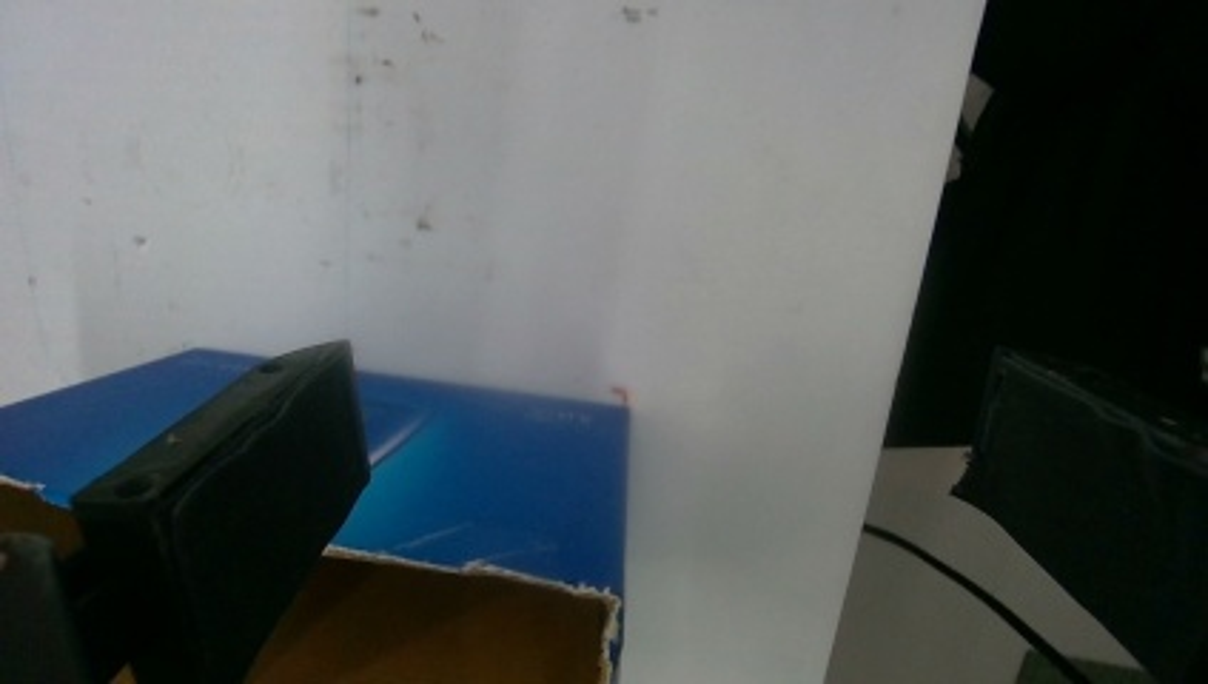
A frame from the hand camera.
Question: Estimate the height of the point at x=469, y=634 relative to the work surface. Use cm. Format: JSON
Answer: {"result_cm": 7.9}

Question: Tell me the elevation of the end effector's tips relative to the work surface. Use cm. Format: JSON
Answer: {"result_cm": 21.2}

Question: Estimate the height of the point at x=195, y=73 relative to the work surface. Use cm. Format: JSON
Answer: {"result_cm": 0.0}

